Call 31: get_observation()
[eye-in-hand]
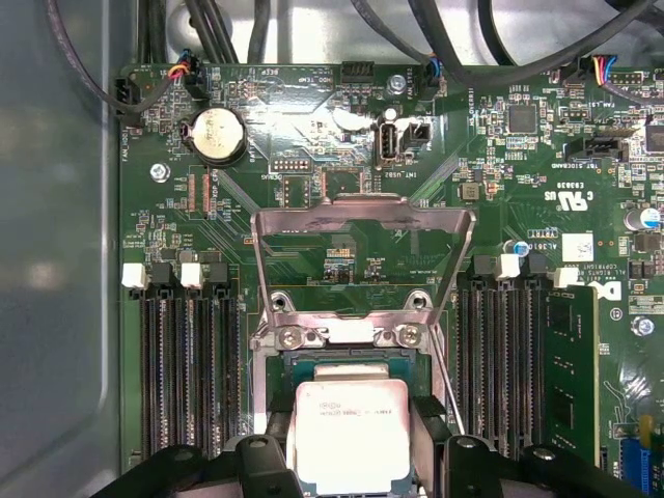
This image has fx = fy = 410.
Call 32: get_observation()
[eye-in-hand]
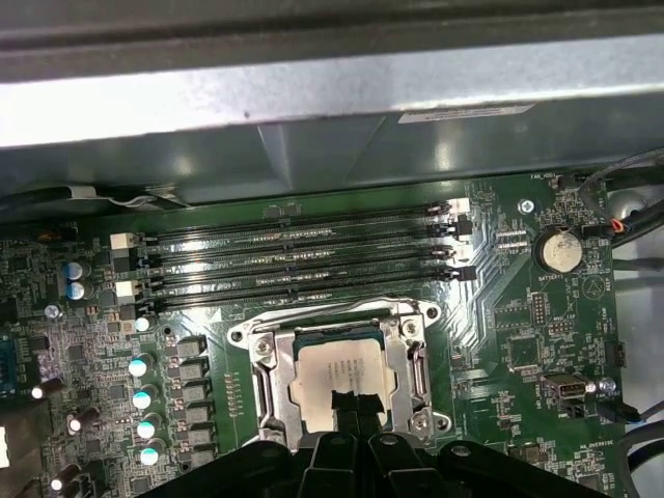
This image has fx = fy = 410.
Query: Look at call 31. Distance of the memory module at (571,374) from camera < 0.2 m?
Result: yes
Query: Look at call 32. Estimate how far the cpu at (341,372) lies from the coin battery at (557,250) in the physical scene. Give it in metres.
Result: approx. 0.121 m
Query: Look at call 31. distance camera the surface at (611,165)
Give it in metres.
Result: approx. 0.170 m
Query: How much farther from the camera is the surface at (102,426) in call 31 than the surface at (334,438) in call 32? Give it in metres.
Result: 0.035 m
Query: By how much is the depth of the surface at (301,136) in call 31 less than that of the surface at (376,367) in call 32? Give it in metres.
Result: 0.028 m
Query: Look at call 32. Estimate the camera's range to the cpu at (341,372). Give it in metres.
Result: approx. 0.193 m
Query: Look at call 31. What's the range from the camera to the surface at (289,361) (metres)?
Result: approx. 0.160 m
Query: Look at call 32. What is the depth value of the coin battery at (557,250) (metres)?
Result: approx. 0.200 m
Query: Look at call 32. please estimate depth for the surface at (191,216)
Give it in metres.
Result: approx. 0.193 m
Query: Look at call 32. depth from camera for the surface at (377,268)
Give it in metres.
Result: approx. 0.199 m
